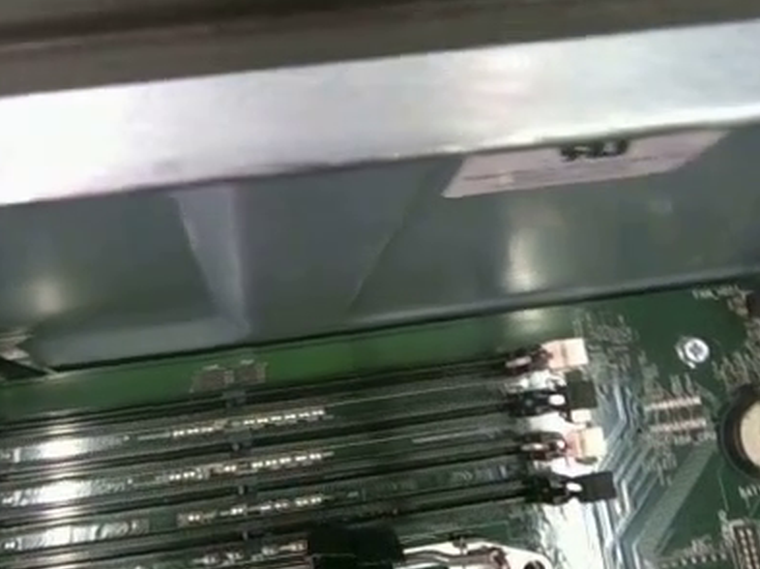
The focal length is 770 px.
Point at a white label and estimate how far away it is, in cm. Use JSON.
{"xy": [606, 161], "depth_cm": 9.4}
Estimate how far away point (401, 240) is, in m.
0.121
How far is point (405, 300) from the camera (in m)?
0.175
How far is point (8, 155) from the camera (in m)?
0.045
